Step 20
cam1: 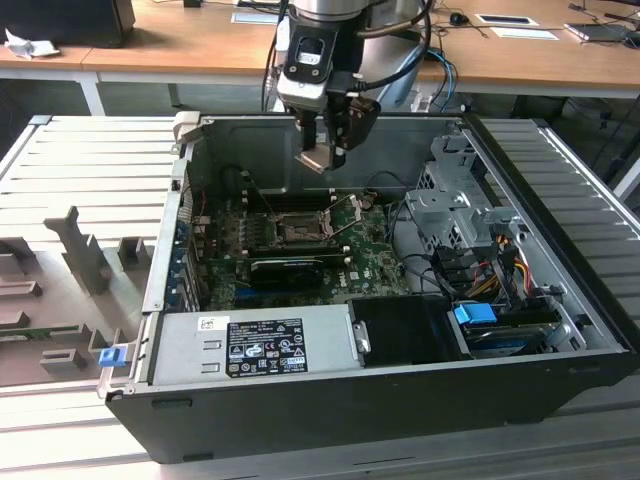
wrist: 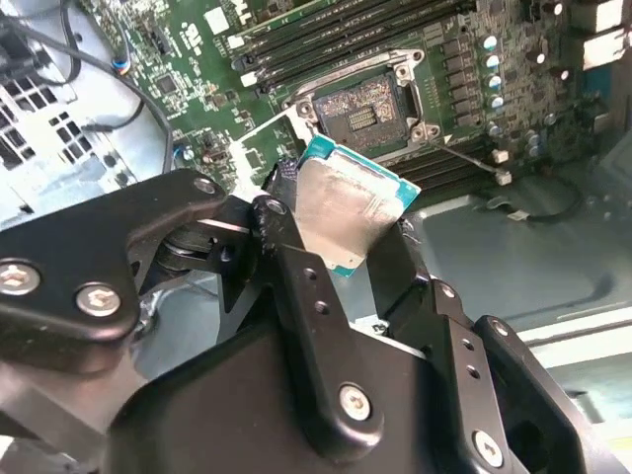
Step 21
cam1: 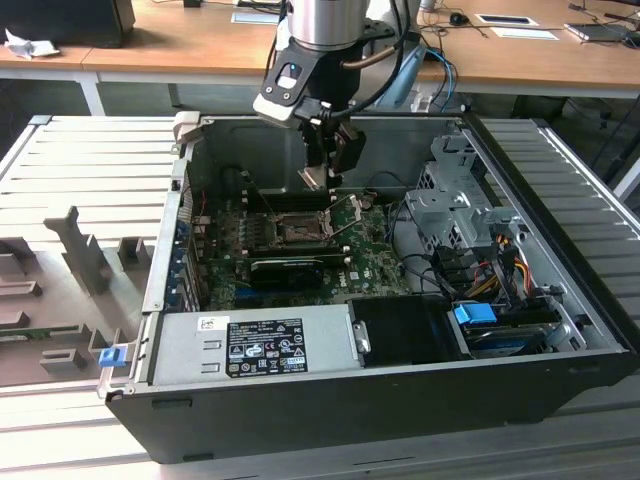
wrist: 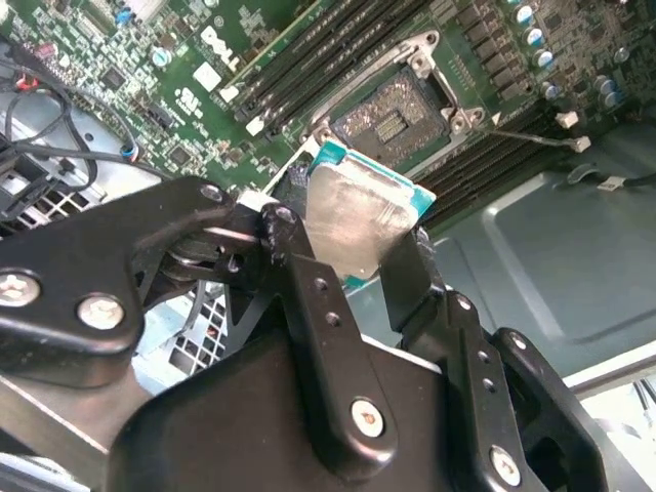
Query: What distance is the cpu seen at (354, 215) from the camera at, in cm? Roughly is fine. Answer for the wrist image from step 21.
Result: ~15 centimeters
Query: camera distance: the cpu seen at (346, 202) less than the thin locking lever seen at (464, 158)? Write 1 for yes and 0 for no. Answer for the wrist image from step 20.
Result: 1
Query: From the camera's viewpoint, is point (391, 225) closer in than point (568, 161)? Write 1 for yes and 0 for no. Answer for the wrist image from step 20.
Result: 1
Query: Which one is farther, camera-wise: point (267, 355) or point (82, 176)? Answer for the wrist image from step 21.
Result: point (82, 176)
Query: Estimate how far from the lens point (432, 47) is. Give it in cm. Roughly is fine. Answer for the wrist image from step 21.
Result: ~23 centimeters
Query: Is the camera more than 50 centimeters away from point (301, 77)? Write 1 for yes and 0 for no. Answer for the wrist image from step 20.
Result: 0
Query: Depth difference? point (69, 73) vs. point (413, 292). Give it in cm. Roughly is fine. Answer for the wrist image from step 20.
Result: ~16 centimeters
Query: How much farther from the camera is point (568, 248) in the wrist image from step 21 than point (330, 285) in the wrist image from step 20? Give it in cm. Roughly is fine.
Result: 14 centimeters
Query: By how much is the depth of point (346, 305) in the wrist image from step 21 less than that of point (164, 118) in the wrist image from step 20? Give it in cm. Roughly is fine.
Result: 19 centimeters
